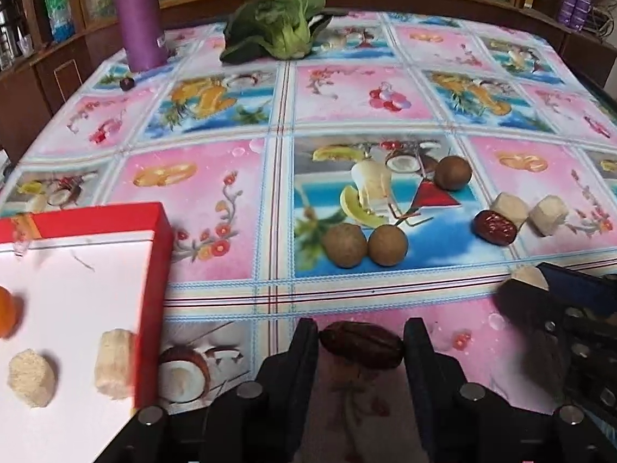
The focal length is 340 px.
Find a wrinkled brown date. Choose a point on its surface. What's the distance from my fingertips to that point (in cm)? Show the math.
Where the fingertips would meet: at (357, 332), depth ≈ 13.1 cm
Wrinkled brown date: at (361, 346), depth ≈ 11.2 cm
Forward = object depth - fingertip depth = 11.2 - 13.1 = -1.9 cm
Right of the fingertips ≈ 0.1 cm
Down from the fingertips ≈ 0.0 cm
Distance = √(forward² + right² + down²) = √((-1.9)² + 0.1² + 0.0²) = 1.9 cm
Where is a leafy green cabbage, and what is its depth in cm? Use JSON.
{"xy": [275, 28], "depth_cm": 31.1}
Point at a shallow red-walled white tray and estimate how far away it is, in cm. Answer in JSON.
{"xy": [159, 262], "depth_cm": 15.1}
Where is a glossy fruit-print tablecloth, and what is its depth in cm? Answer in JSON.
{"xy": [210, 213], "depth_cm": 19.7}
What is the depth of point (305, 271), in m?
0.177
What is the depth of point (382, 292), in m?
0.172
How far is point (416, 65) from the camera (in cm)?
36.7
